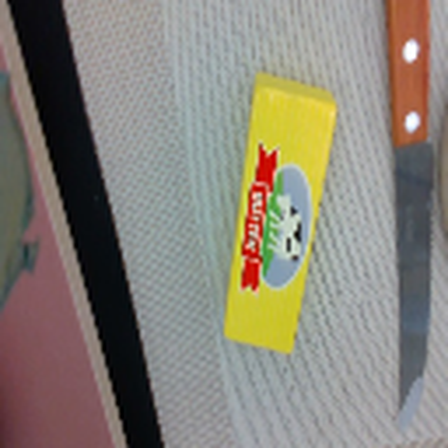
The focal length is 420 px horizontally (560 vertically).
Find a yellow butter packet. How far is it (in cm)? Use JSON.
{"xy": [292, 124], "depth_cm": 19.7}
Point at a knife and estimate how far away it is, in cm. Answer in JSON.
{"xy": [407, 22], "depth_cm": 18.3}
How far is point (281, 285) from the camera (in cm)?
21.6
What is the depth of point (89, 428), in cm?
22.3
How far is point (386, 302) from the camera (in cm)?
22.5
